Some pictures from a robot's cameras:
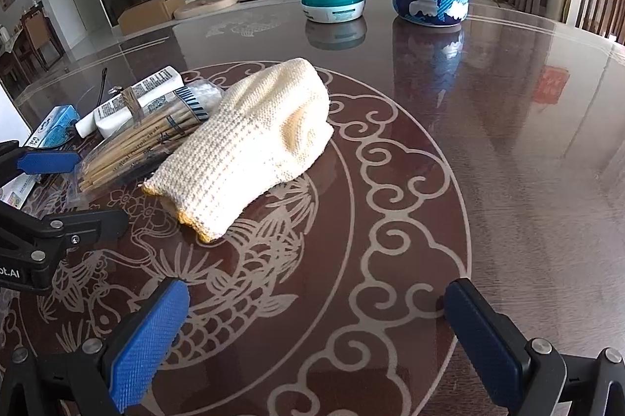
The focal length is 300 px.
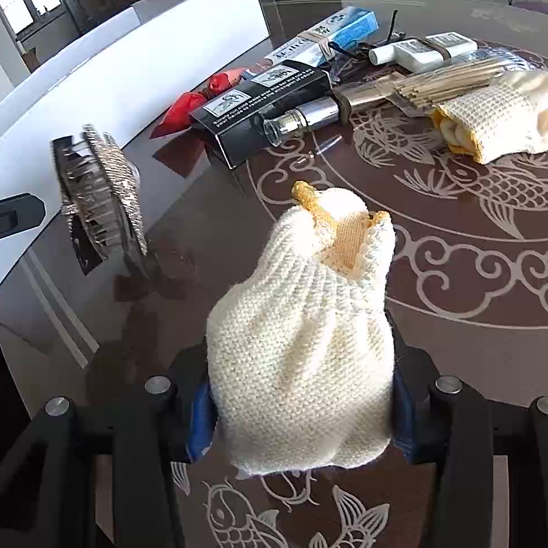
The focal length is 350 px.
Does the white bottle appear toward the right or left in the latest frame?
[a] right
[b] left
[a]
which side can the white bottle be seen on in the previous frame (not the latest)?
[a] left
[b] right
[a]
